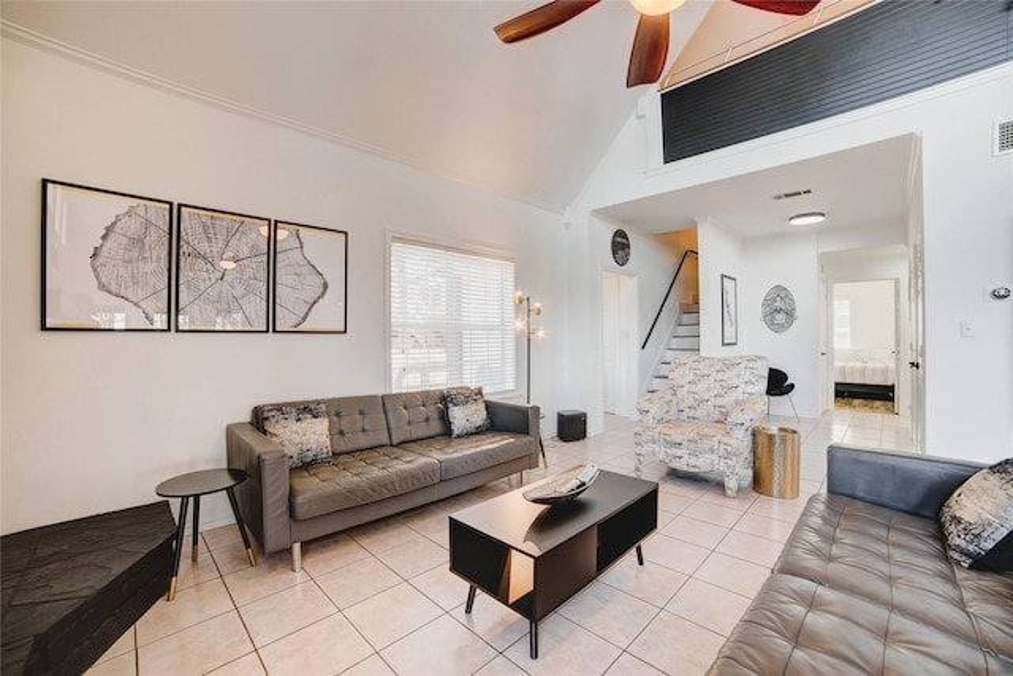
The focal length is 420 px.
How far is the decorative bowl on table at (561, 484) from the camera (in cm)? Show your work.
Endpoints: (526, 500), (599, 468)
Physical size ≈ 41.4 cm
Size in pixels = √((599 − 526)² + (500 − 468)²) = 80 px
Distance from the camera = focal length × physical size / size in pixels = 420 × 41.4 / 80 = 217.3 cm
